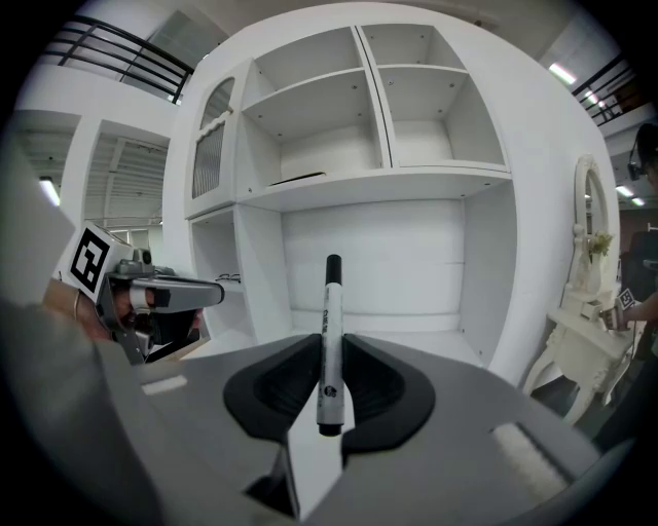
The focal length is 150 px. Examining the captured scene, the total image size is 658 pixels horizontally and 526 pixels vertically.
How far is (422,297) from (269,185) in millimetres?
705

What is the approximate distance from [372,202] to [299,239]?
12.41 inches

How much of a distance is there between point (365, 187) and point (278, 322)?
55.1cm

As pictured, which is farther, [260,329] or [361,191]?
[260,329]

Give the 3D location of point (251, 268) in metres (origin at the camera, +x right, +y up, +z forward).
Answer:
(-0.247, -0.027, 0.443)

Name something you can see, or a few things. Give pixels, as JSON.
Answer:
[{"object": "black cap", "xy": [334, 270]}]

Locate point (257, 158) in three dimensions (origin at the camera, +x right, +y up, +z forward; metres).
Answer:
(-0.256, 0.347, 0.446)

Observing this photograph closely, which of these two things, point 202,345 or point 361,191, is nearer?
point 361,191

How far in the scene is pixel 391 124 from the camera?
0.256m

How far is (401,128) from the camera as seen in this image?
441mm

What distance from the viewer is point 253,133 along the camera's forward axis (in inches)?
16.05

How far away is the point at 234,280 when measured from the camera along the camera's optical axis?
496 mm

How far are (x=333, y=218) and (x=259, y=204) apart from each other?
26.4 cm

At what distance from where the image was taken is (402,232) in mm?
513

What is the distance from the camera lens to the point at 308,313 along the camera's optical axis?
2.079ft

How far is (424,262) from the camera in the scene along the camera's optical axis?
0.506m

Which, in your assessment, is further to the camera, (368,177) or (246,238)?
(246,238)

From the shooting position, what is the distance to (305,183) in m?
0.323
